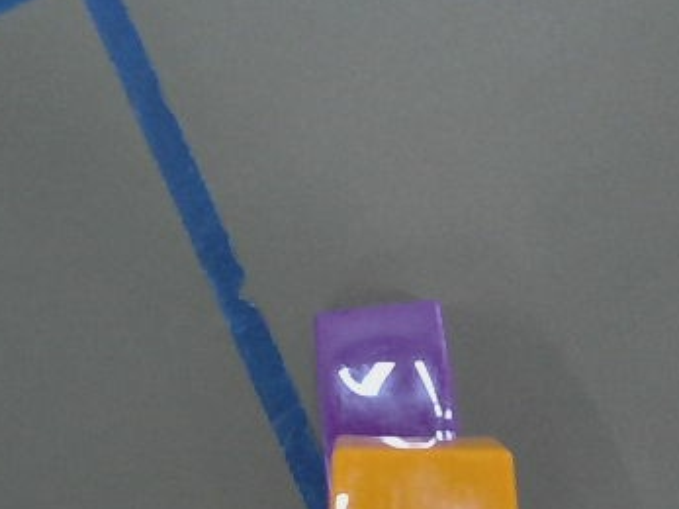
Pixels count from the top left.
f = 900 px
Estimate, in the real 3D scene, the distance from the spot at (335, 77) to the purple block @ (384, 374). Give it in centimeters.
8.2 cm
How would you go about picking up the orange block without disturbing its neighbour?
Grip it gently by its sides and lift it straight up so it doesn't knock the purple one.
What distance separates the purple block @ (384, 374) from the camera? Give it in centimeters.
21.3 cm
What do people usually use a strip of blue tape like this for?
It is normally used for masking edges when painting or for marking out lines on a surface.
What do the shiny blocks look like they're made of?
Probably glossy plastic
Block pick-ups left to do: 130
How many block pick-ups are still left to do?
There are 130 block pick-ups left to do.
